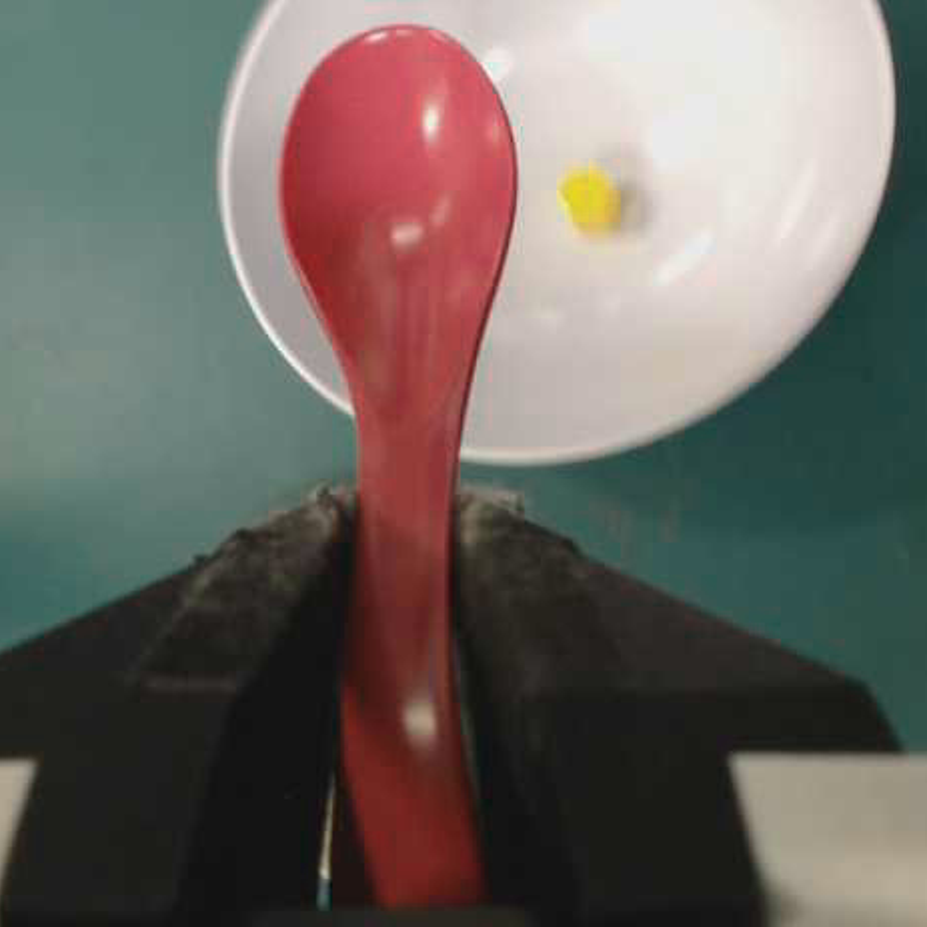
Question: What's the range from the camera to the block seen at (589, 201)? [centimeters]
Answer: 32.6 centimeters

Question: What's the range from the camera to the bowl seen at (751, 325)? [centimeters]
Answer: 29.2 centimeters

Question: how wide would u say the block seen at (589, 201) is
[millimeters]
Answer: 13 millimeters

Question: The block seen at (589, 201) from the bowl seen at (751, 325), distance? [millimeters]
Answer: 58 millimeters

